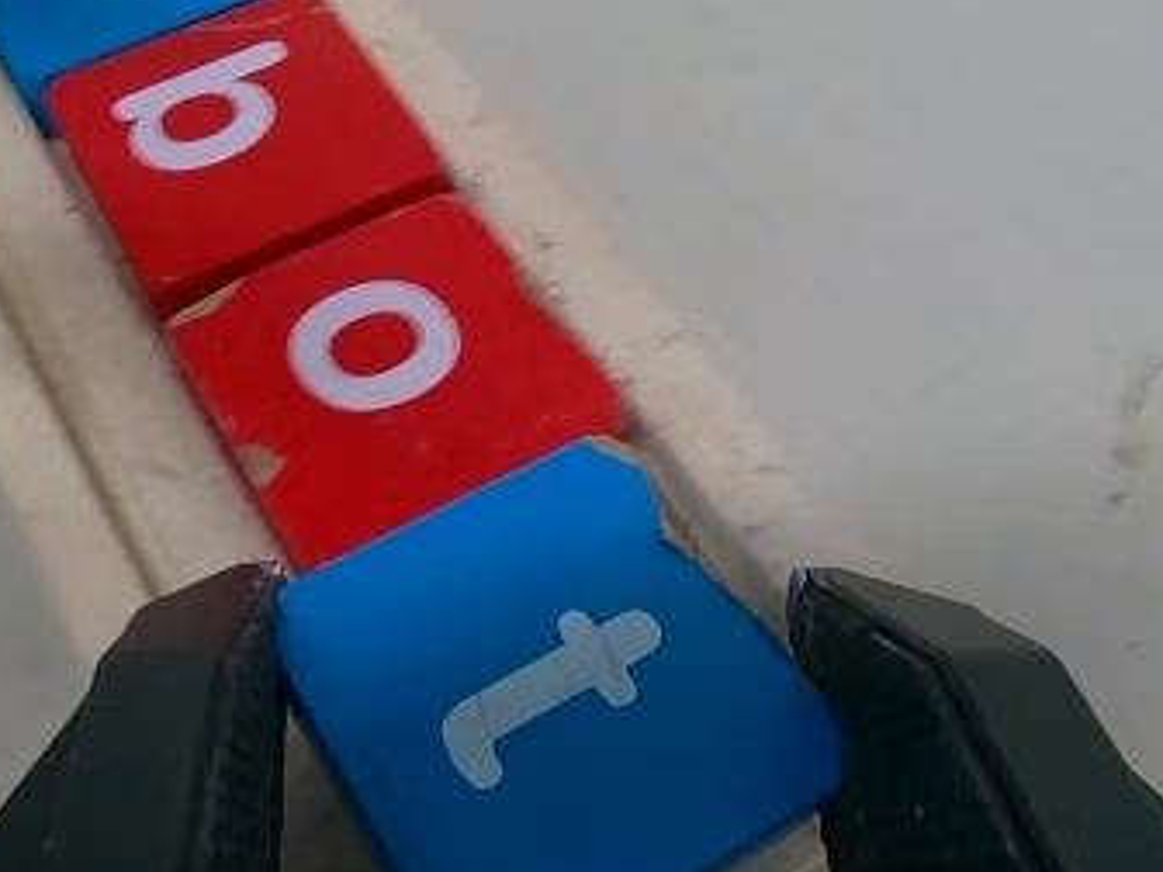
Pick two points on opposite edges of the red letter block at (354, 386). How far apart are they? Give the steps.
Physical span ≈ 3.1 cm
Edge pixels: (225, 446), (537, 304)
Span in pixels = √((537 − 225)² + (446 − 304)²) = 343 px
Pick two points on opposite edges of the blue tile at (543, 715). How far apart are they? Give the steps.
Physical span ≈ 3.2 cm
Edge pixels: (356, 816), (747, 607)
Span in pixels = √((747 − 356)² + (816 − 607)²) = 443 px
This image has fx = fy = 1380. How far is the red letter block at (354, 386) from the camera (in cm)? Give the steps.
Depth = focal length × physical span ÷ span in pixels = 1380 × 3.1 ÷ 343 = 12.5 cm
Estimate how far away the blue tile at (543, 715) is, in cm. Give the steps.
Depth = focal length × physical span ÷ span in pixels = 1380 × 3.2 ÷ 443 = 10.0 cm
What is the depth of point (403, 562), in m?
0.10
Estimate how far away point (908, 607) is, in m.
0.10
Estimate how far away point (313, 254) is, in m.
0.13
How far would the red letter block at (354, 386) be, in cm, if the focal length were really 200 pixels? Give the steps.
Depth = focal length × physical span ÷ span in pixels = 200 × 3.1 ÷ 343 = 1.8 cm
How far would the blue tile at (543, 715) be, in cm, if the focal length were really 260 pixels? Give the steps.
Depth = focal length × physical span ÷ span in pixels = 260 × 3.2 ÷ 443 = 1.9 cm
